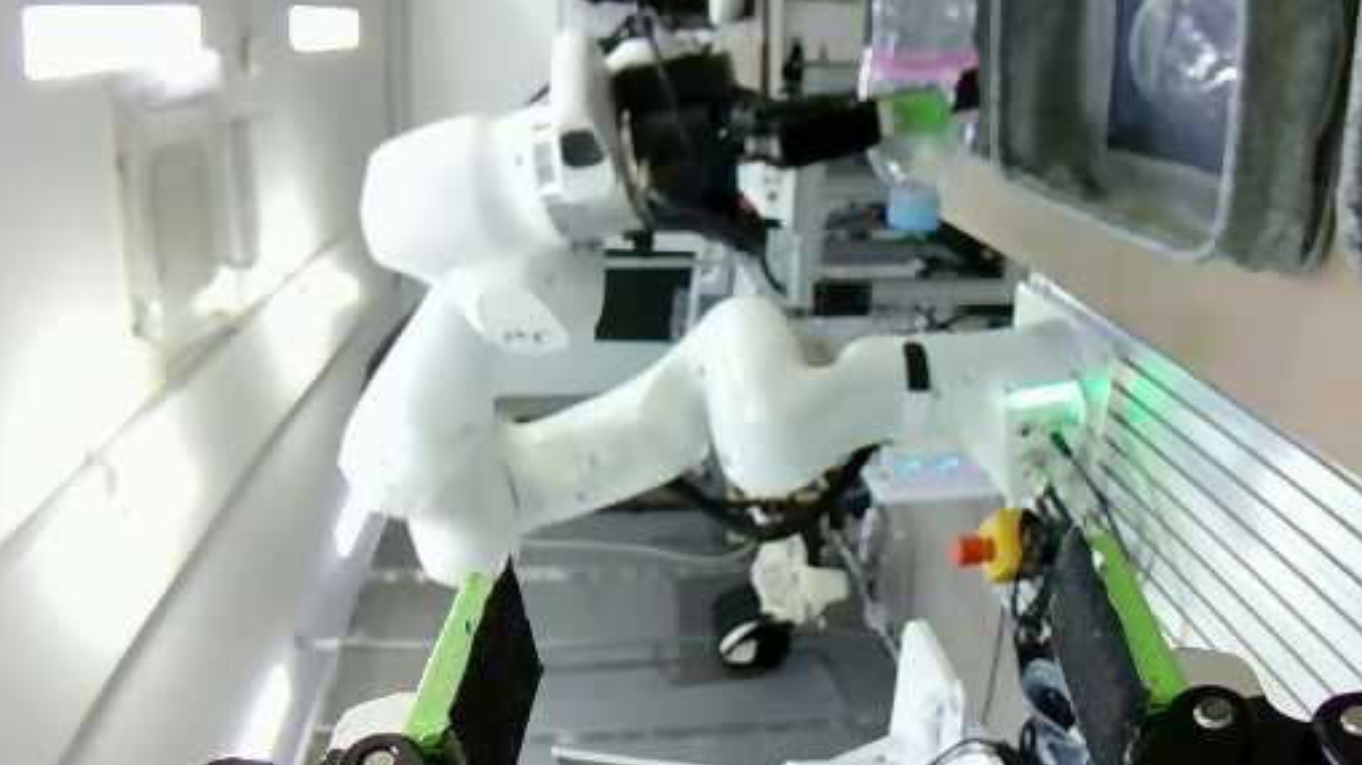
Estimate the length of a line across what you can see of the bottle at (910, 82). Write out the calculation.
True span ~ 5.3 cm
Opposite edges: (863, 77), (956, 87)
Span in the image = sqrt((956 - 863)**2 + (87 - 77)**2) = 94 px
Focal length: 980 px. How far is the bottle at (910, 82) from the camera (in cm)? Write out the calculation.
Distance from the camera = focal length * true span / span in the image = 980 * 5.3 / 94 = 55.3 cm
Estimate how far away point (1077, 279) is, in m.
0.733
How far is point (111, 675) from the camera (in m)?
1.975
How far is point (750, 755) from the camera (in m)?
3.569
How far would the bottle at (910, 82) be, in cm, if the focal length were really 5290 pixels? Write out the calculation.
Distance from the camera = focal length * true span / span in the image = 5290 * 5.3 / 94 = 298.3 cm
